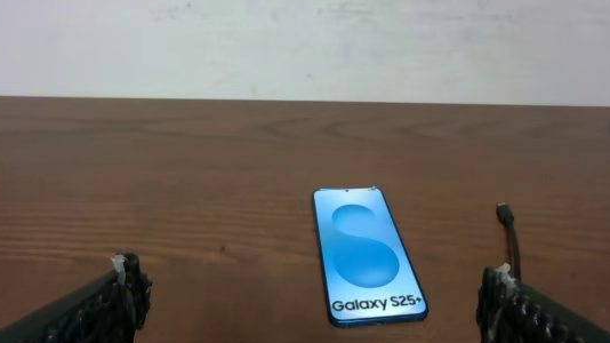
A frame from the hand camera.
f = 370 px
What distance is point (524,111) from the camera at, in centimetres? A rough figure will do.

60 cm.

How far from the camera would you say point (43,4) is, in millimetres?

528 mm.

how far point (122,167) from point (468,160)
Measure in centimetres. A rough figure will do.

42 cm.

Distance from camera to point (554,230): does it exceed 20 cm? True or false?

True.

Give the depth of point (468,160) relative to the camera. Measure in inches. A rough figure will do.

18 in.

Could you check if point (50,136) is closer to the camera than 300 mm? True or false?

False.

